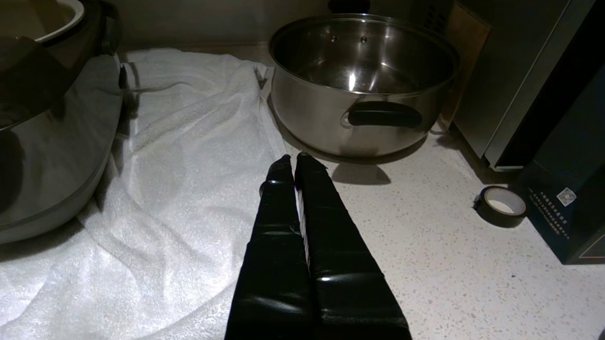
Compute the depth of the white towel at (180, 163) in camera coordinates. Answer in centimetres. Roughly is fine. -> around 44 cm
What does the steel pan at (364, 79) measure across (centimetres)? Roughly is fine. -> around 22 cm
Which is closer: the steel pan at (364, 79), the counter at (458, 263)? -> the counter
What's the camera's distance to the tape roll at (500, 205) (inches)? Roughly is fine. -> around 16 in
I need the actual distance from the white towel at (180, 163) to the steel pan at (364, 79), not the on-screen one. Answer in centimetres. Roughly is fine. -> around 32 cm
